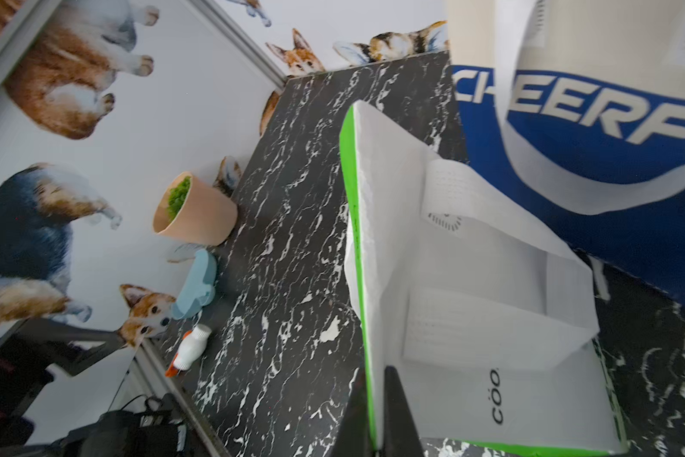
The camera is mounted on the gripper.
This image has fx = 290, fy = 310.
1. Give the depth of the blue scoop at (195,296) relative to the camera. (in centimetres) Number only.
59.7
2. Give me a length estimate for the potted plant at (195,217). (in centimetres) Number only.
16.8
3. Find the distance between the bag at (661,181) and the white bottle at (192,344). (in centimetres) Number only.
67.5
4. what is distance of the potted plant at (195,217) to the camera
(in centimetres) Number only.
58.9
